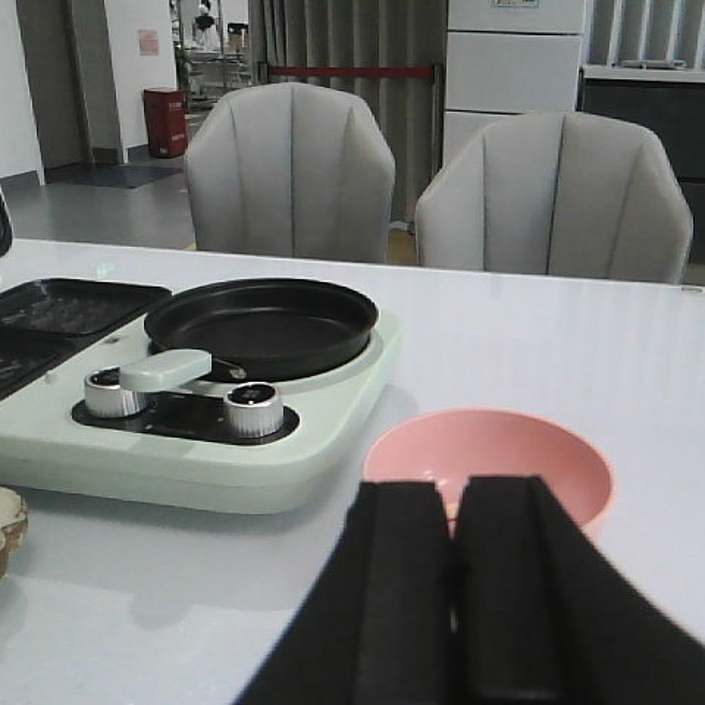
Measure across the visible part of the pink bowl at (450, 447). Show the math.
Actual size: about 13.1 cm
Opposite edges: (367, 455), (613, 479)
Size in the image = sqrt((613 - 367)^2 + (479 - 455)^2) = 247 px
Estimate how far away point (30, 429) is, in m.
0.40
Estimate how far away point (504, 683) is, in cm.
7.7
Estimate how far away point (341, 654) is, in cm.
7.5
